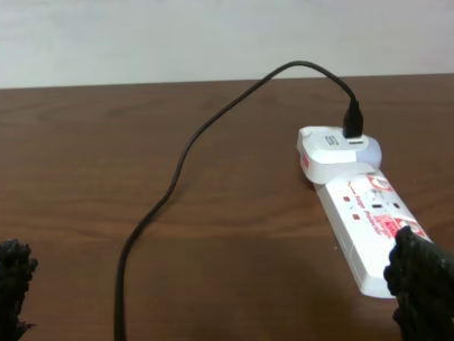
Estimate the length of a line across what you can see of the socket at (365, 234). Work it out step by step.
Physical size ≈ 6.6 cm
Opposite edges: (341, 246), (411, 214)
Apparent size = sqrt((411 - 341)^2 + (246 - 214)^2) = 77 px
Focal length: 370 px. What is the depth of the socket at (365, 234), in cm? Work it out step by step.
Distance = focal length * physical size / apparent size = 370 * 6.6 / 77 = 31.7 cm
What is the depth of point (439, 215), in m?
0.330
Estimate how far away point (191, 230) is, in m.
0.326
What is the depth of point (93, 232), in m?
0.328
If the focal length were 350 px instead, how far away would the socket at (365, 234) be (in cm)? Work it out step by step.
Distance = focal length * physical size / apparent size = 350 * 6.6 / 77 = 30.0 cm
